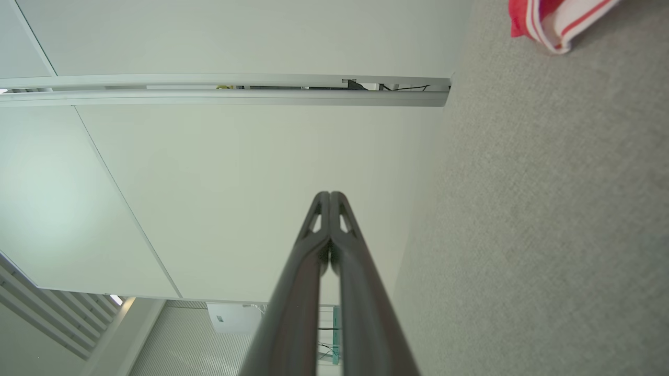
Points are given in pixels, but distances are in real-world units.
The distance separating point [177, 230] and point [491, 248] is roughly 113.3 cm.
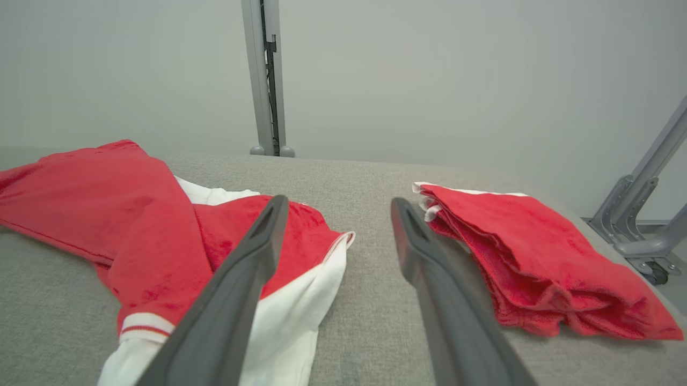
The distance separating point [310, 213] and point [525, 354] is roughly 19.1 cm.
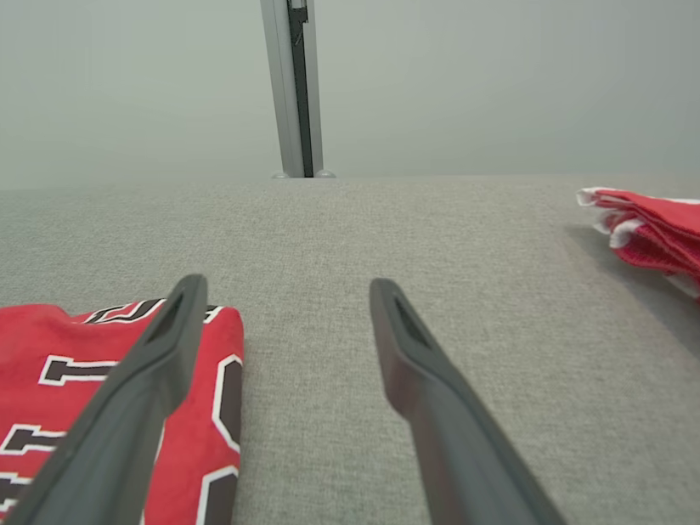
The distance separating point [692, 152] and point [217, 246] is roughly 72.3 cm.
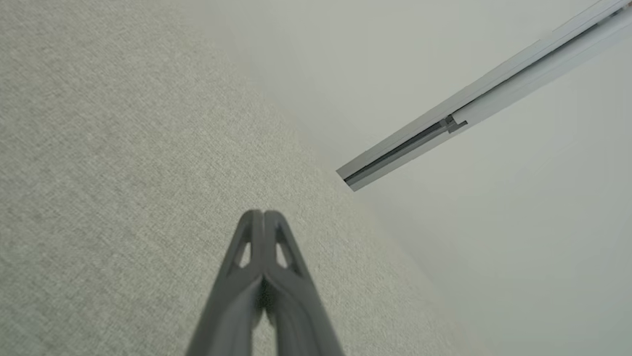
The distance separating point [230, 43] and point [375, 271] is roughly 52.3 cm.
